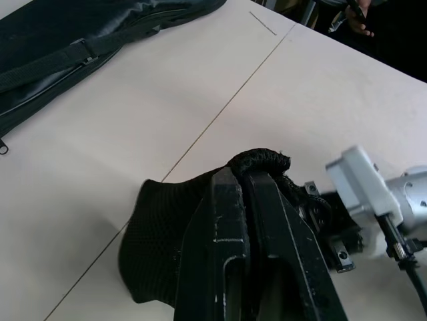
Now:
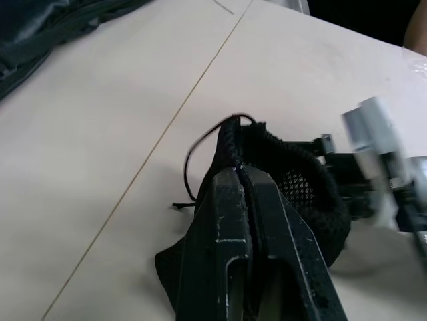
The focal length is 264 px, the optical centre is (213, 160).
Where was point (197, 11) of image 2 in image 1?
[244, 29]
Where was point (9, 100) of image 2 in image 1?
[84, 82]
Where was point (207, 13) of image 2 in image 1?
[253, 31]
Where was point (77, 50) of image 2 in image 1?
[140, 49]
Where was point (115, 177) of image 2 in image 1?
[163, 157]
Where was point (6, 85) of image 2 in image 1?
[87, 69]
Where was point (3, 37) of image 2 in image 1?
[91, 31]
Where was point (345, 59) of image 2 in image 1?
[374, 89]
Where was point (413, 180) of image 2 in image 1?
moved
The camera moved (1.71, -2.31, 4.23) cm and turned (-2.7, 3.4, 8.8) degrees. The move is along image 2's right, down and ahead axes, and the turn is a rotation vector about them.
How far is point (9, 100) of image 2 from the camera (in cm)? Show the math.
Same point in image 1: (84, 82)
Lens distortion: too large to triangulate
Estimated depth ≈ 27.3 cm
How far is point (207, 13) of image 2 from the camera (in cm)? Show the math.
Same point in image 1: (253, 31)
Lens distortion: small
Corrected for the turn = (253, 31) rotated by (2.7, -3.4, -8.8) degrees = (216, 12)
Parallax in x = 216 - 207 = 9 px, too small to triangulate
Estimated depth ≈ 46.8 cm
